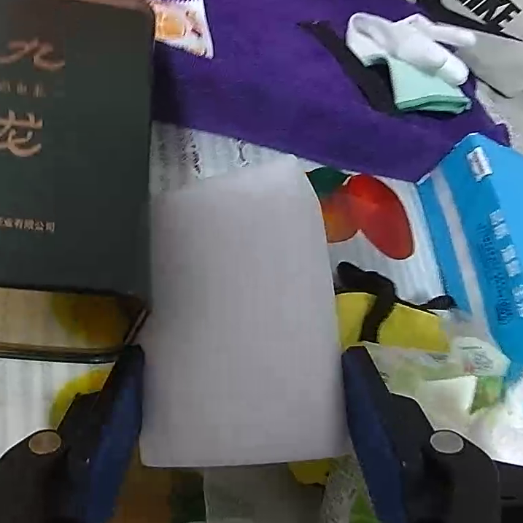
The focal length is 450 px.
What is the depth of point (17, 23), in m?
0.117
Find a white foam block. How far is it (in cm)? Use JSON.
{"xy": [237, 339], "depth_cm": 10.4}
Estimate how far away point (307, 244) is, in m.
0.112
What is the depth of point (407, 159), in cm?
24.2
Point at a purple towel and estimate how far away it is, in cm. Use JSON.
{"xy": [273, 89], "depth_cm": 19.5}
